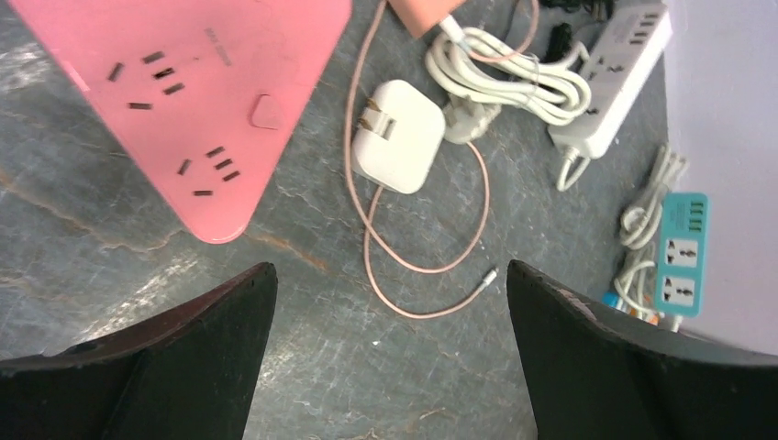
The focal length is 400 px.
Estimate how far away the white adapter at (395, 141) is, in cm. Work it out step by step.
Real span ≈ 6.5 cm
Edge pixels: (378, 183), (417, 90)
Span in pixels = √((417 − 378)² + (183 − 90)²) = 101 px
Depth = focal length × real span ÷ span in pixels = 400 × 6.5 ÷ 101 = 25.7 cm
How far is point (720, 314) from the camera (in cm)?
81.7
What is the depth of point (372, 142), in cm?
24.5
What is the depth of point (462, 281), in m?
0.356
